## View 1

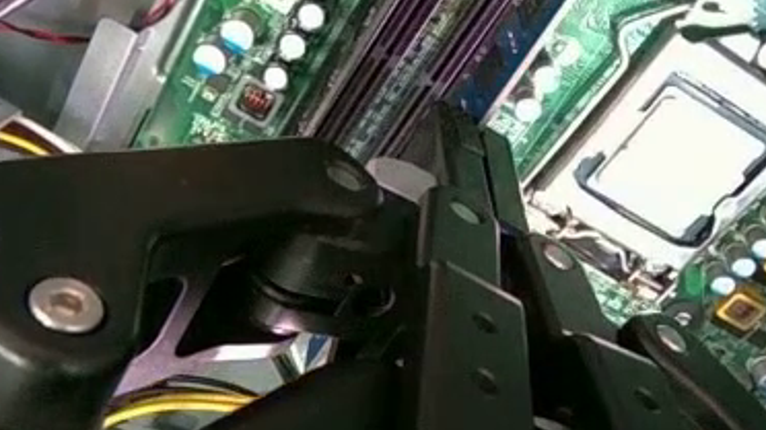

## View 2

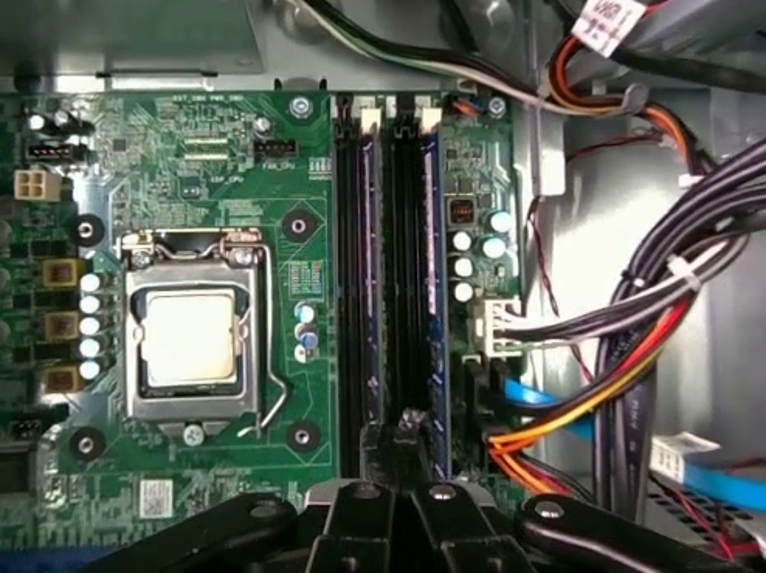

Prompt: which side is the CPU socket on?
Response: left

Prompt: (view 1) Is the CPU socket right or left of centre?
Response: right

